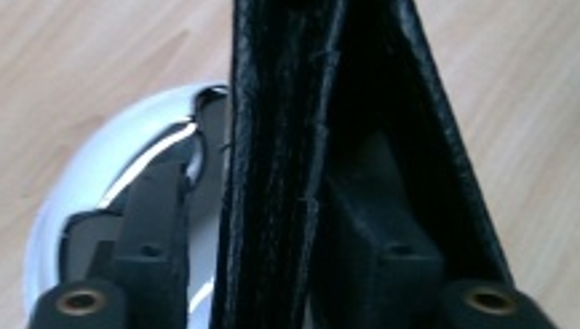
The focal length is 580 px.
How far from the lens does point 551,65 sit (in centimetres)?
35.1

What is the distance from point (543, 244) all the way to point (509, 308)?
0.260 meters

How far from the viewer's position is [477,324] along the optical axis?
0.071m

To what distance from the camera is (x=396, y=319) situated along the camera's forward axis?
77 millimetres

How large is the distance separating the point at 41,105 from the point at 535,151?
269mm

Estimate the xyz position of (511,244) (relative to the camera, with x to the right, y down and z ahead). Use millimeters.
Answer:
(109, 40, 312)

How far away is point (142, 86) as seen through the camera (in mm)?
320

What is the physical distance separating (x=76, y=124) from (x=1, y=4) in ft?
0.314

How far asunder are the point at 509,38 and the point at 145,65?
20.7 centimetres

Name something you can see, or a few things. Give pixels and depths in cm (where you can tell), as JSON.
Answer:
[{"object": "dish", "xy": [81, 209], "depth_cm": 17.8}, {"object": "wallet", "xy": [322, 124]}]

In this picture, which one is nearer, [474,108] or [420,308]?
[420,308]

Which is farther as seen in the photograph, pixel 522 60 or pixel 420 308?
pixel 522 60

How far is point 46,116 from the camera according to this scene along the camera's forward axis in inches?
12.11

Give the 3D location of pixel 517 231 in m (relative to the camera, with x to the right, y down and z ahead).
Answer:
(0.112, 0.034, 0.315)

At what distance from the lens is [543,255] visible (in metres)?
0.312

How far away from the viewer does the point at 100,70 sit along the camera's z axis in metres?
0.321

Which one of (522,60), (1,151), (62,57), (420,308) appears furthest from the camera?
(522,60)

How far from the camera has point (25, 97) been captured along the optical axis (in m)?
0.310
